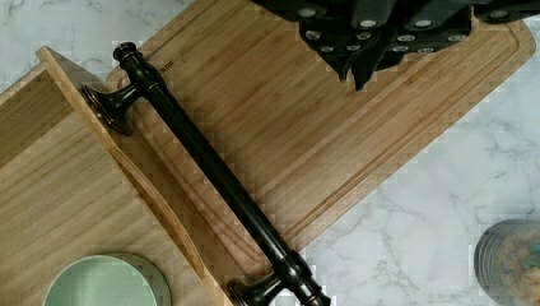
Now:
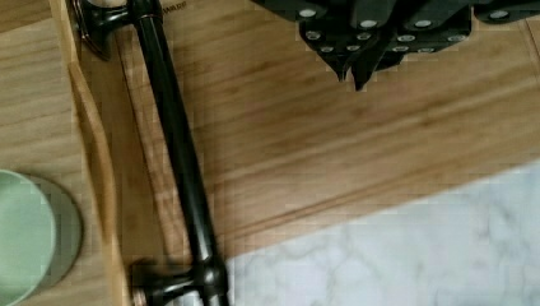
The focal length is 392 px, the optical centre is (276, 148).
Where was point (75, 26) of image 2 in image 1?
[98, 115]
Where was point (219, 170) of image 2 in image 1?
[257, 186]
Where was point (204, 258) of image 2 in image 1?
[281, 257]
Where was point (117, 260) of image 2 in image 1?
[217, 287]
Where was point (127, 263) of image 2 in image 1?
[224, 286]
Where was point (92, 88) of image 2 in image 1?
[134, 160]
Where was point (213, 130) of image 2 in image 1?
[237, 157]
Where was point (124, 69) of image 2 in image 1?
[143, 136]
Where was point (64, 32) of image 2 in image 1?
[93, 124]
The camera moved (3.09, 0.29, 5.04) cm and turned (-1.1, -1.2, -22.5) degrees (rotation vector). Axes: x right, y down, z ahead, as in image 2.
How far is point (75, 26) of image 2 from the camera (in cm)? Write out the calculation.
Same point in image 1: (98, 115)
Lens distortion: small
With the camera's turn undone = (98, 115) rotated by (1.1, 1.2, 22.5) degrees = (134, 44)
Disparity in x = 134 - 75 = 59 px
Pixels from centre = 134 - 276 = -142 px
Depth = (focal length * move right - pixels from centre * move ahead) / disparity = (392 * 3.09 - (-142) * 5.04) / 59 = (1211.28 - (-715.68)) / 59 = 1926.96 / 59 = 32.7 cm
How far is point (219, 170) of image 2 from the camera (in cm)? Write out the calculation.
Same point in image 1: (257, 186)
Lens distortion: small
With the camera's turn undone = (257, 186) rotated by (1.1, 1.2, 22.5) degrees = (253, 170)
Disparity in x = 253 - 219 = 34 px
Pixels from centre = 253 - 276 = -23 px
Depth = (focal length * move right - pixels from centre * move ahead) / disparity = (392 * 3.09 - (-23) * 5.04) / 34 = (1211.28 - (-115.92)) / 34 = 1327.2 / 34 = 39.0 cm
